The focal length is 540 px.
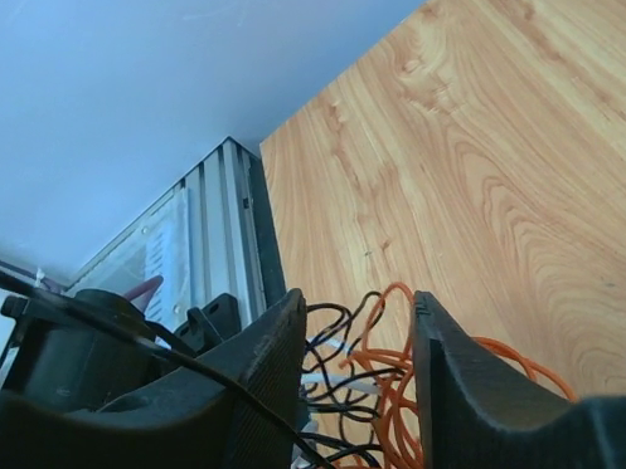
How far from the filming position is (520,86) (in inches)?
13.61

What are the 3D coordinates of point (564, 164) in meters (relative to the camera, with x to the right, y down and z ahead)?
(0.145, -0.041, 0.294)

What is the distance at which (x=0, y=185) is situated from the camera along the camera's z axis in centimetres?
60.0

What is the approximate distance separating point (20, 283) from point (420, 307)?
647mm

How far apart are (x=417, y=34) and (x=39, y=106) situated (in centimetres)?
36.1

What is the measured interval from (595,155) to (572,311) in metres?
0.092

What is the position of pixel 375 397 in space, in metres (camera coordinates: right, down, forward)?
(0.036, 0.091, 0.300)

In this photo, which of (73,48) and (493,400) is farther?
(73,48)

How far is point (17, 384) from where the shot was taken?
283mm

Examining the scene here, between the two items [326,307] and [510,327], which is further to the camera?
[326,307]

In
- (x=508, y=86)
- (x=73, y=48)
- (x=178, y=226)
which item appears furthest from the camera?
(x=178, y=226)

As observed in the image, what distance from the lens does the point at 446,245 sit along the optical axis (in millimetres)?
327

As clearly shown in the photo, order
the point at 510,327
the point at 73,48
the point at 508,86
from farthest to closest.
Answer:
the point at 73,48 > the point at 508,86 > the point at 510,327

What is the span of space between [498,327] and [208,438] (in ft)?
0.791

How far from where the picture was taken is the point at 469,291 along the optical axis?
30.0cm

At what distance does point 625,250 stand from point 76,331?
11.16 inches

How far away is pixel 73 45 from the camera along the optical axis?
51.2 centimetres

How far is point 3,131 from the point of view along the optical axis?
1.837 feet

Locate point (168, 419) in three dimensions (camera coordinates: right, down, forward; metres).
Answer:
(-0.015, 0.020, 0.061)

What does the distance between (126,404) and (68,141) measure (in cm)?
55.7

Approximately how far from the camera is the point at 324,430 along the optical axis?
0.322 metres

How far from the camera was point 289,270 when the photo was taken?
0.422 metres

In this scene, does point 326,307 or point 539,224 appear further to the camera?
point 326,307
